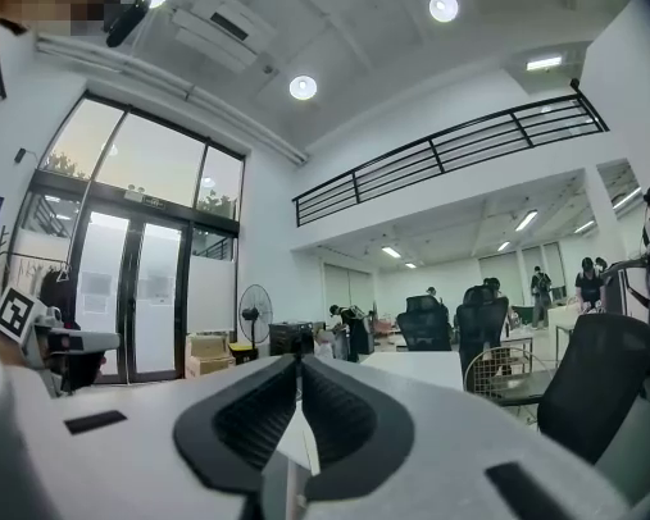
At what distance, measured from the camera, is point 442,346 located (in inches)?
63.12

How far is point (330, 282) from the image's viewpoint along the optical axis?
5525mm

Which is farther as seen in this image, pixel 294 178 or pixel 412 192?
pixel 294 178

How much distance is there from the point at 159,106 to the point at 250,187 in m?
2.50

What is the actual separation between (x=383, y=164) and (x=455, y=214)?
1.64 m

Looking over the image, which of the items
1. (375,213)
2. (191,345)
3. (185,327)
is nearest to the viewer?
(191,345)

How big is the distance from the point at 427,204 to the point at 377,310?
5082 mm

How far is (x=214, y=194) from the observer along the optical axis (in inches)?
131.28

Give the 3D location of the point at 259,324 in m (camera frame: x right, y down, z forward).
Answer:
(-0.915, 0.930, 2.554)

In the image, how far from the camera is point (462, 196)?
2.41m

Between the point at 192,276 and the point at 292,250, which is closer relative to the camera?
the point at 192,276

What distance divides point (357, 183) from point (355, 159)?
2.033ft

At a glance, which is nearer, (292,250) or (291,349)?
(291,349)

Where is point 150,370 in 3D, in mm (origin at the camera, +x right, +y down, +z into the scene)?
(-2397, 1597, 1830)

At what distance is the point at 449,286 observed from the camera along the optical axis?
600.4cm

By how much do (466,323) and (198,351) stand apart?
303.8cm

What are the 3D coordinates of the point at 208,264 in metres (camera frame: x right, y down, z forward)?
(-2.026, 0.079, 2.985)

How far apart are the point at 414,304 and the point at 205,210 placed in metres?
3.62

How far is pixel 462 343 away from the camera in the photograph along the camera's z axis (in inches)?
59.60

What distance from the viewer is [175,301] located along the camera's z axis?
238.0 cm

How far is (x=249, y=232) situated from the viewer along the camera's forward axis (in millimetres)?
3459

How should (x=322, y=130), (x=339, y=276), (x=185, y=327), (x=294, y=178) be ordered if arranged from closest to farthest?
(x=185, y=327), (x=322, y=130), (x=294, y=178), (x=339, y=276)

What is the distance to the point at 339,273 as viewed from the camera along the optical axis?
603.3cm
